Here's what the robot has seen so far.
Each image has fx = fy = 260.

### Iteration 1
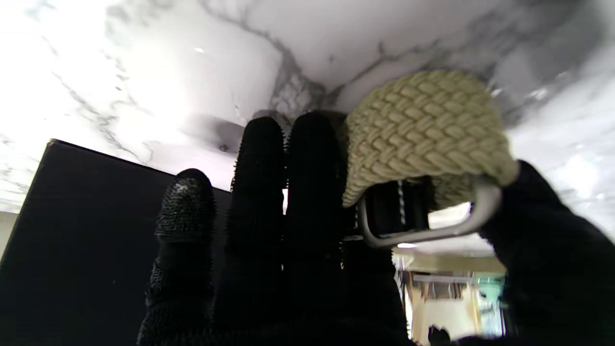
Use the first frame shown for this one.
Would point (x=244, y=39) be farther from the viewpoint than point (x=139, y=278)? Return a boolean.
false

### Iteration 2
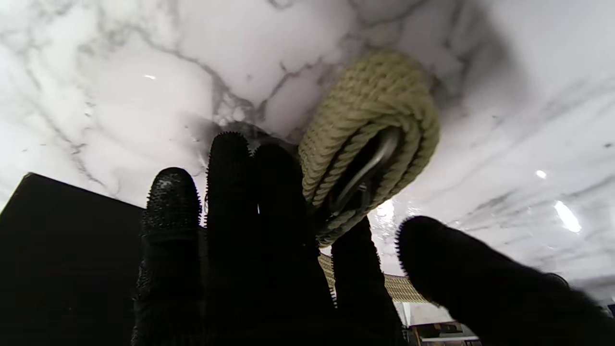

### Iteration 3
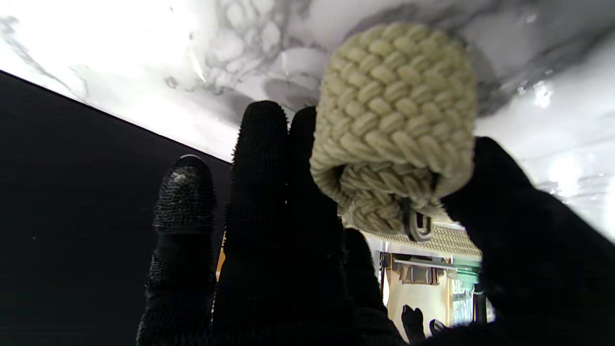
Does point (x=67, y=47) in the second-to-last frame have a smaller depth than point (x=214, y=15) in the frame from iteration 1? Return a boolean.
false
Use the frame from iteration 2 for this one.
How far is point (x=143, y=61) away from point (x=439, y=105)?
12.0 centimetres
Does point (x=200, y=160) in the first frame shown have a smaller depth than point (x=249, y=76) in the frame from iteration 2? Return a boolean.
false
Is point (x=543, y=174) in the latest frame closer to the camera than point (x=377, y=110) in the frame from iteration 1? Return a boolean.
false
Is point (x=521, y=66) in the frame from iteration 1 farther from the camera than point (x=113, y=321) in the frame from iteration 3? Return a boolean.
false
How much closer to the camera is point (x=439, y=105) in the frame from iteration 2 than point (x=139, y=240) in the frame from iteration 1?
3.7 centimetres
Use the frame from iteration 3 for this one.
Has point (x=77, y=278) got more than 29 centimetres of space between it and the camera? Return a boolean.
false
